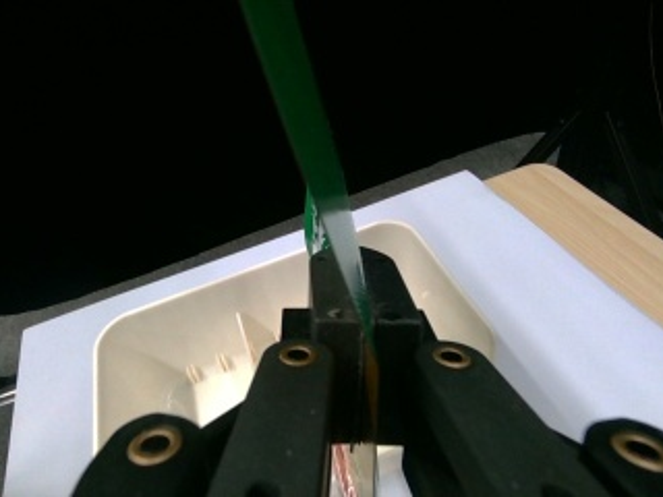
What distance is the tray at (206,342) from the camera at?
[A] 16.6 cm
[B] 154.6 cm
[C] 73.5 cm
[D] 34.9 cm

D

Check whether the distance from the camera to the spot at pixel (48,375) exceeds 27 cm.
[A] No
[B] Yes

B

Give me the depth of the spot at pixel (550,471).
[A] 5.1 cm
[B] 10.7 cm

A

Estimate the distance that separates the tray at (206,342) and the spot at pixel (117,425).
[A] 9.3 cm
[B] 1.5 cm
[C] 2.7 cm
[D] 5.0 cm

A

